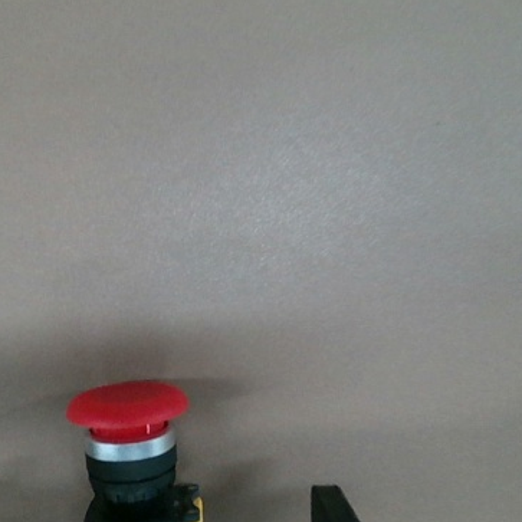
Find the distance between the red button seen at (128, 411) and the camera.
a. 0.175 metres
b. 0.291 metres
a. 0.175 metres
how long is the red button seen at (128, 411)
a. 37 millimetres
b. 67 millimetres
a. 37 millimetres
